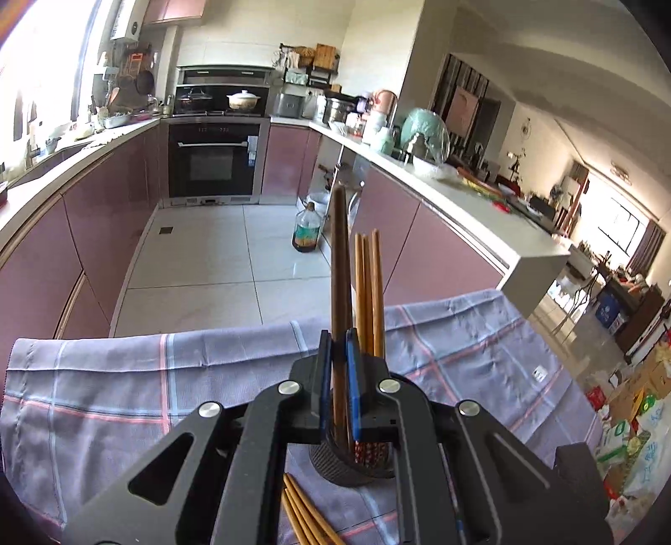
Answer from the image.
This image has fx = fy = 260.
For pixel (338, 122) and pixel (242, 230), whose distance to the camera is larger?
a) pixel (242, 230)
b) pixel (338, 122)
a

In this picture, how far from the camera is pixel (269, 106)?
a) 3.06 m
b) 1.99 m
b

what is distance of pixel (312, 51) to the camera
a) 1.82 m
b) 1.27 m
a

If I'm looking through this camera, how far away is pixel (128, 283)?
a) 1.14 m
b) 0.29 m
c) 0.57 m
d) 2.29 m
a

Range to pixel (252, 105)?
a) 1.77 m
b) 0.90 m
a

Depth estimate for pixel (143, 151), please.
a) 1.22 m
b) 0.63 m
a

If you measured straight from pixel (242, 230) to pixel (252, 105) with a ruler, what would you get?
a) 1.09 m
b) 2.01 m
a

